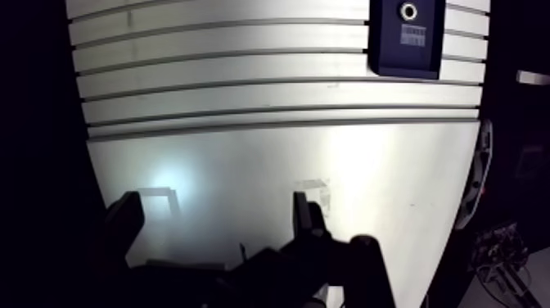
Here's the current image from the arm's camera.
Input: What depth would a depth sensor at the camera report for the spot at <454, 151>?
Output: Measured from the camera, the spot at <454, 151> is 23 inches away.
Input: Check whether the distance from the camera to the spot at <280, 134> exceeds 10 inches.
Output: Yes
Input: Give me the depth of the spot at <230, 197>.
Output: The range from the camera to the spot at <230, 197> is 23 inches.
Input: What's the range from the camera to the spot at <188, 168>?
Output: The distance between the lens and the spot at <188, 168> is 22 inches.
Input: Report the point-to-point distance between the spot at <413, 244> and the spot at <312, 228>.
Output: The actual distance between the spot at <413, 244> and the spot at <312, 228> is close to 27 inches.
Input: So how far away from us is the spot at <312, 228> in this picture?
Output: The spot at <312, 228> sits 5 inches from the camera.
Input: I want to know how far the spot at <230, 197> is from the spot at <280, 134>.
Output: The Euclidean distance from the spot at <230, 197> to the spot at <280, 134> measures 6 inches.
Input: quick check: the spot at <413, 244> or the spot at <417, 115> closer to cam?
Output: Comparing the spot at <413, 244> with the spot at <417, 115>, the nearer to the camera is the spot at <417, 115>.
